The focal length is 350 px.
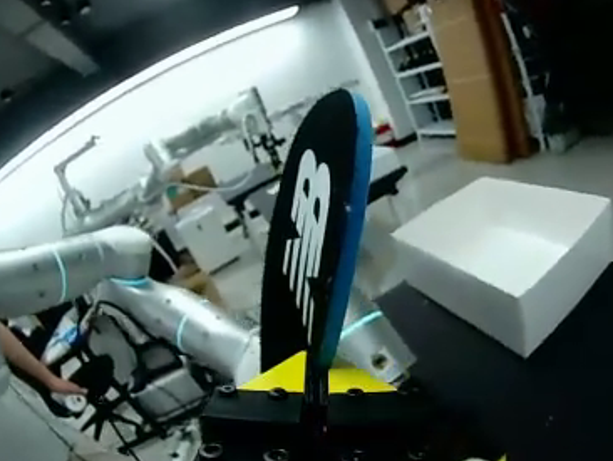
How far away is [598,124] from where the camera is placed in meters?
2.712

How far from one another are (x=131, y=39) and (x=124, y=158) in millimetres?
1663

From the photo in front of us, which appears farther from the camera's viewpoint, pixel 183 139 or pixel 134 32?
pixel 134 32

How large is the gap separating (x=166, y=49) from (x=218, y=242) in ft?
8.966

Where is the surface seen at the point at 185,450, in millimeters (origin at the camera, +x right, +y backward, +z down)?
(-655, -1550, 1164)

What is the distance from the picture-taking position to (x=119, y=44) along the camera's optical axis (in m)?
3.879

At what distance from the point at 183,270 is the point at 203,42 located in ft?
9.609

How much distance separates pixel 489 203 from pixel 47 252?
0.838 metres

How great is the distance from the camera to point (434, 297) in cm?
70.2

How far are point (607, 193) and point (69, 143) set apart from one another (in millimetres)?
5964

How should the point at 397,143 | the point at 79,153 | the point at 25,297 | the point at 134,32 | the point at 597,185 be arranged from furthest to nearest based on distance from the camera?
1. the point at 397,143
2. the point at 134,32
3. the point at 597,185
4. the point at 79,153
5. the point at 25,297

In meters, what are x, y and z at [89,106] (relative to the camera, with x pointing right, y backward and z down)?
(-2.947, -3.948, -1.660)

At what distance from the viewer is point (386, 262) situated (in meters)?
2.257

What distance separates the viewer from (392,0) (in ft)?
13.434

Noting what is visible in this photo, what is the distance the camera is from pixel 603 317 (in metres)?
0.433

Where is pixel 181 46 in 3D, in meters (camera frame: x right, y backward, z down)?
(-1.700, -4.117, -2.469)

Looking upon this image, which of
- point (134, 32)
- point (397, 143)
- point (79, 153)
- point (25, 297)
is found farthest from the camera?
point (397, 143)

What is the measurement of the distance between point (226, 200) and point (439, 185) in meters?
2.026

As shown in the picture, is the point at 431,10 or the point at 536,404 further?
the point at 431,10

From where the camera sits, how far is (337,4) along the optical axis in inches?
173.21

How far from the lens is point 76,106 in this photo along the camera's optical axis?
13.012 feet

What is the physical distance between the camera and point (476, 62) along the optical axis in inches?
111.58

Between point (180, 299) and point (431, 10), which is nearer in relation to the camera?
point (180, 299)
